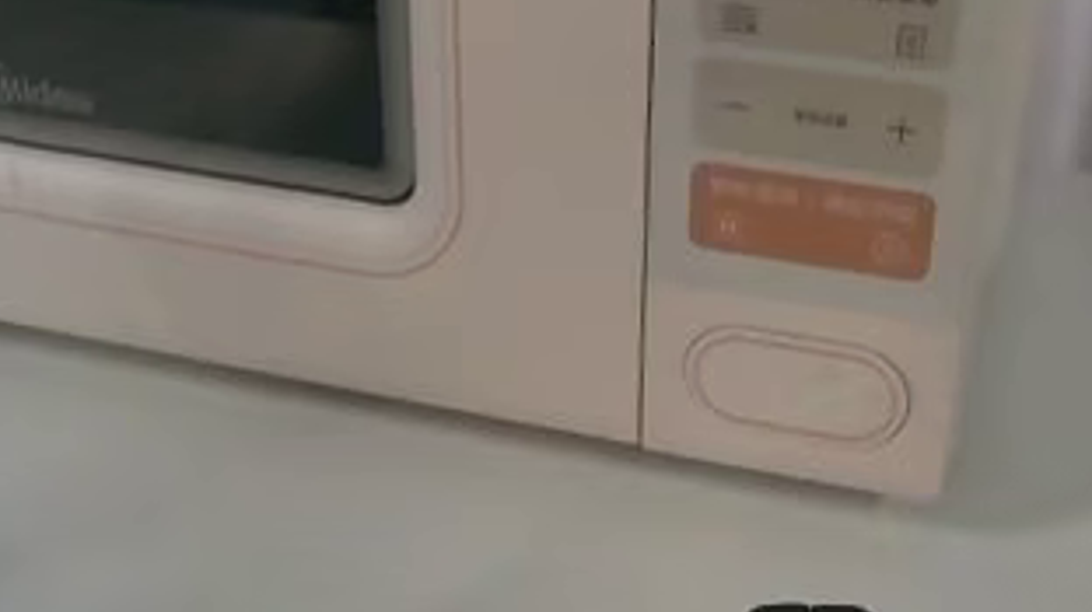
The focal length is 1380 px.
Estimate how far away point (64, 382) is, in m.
0.399
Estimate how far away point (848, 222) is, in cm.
32.9
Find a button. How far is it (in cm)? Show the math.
Pixel: (806, 386)
Edge pixels: (686, 363), (909, 407)
Span in the image = √((909 - 686)² + (407 - 363)²) = 227 px
Physical span ≈ 5.8 cm
Distance from the camera = focal length × physical span / span in the image = 1380 × 5.8 / 227 = 35.3 cm
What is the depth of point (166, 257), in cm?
38.3
